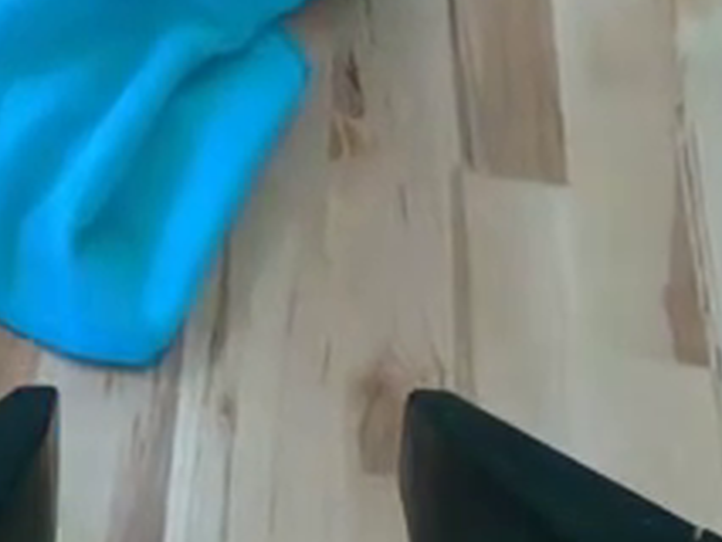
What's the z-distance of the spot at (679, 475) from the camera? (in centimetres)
~37.6 cm

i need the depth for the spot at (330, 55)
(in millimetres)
~419 mm

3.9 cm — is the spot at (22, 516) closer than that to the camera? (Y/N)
N

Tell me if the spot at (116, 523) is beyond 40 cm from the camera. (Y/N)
N

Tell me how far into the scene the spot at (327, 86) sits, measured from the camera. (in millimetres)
~411 mm

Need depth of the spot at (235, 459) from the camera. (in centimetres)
~33.5 cm

